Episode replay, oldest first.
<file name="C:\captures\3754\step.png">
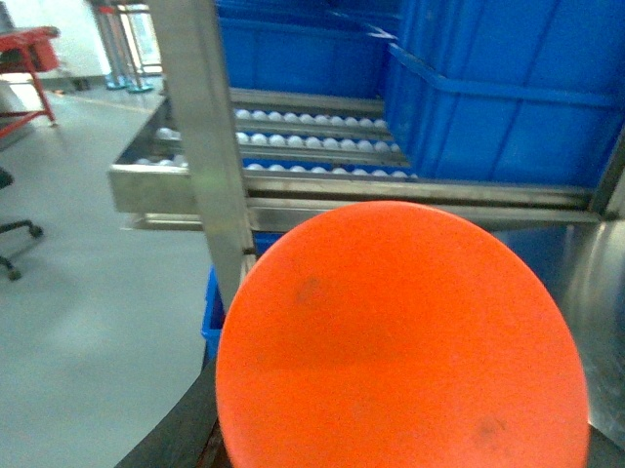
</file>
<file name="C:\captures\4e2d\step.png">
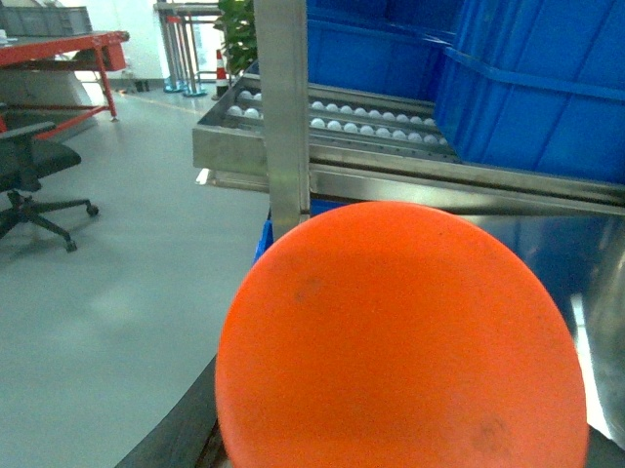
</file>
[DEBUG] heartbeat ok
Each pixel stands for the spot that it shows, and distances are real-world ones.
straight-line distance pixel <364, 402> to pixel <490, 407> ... 0.02m
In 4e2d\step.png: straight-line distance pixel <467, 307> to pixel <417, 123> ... 1.02m
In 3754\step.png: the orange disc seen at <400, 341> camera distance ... 0.07m
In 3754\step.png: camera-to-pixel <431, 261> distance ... 0.07m
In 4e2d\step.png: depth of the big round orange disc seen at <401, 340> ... 0.07m
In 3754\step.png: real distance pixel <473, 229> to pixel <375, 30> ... 1.14m
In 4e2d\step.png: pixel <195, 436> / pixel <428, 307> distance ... 0.05m
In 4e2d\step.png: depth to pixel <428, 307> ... 0.07m
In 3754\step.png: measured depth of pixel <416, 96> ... 0.69m
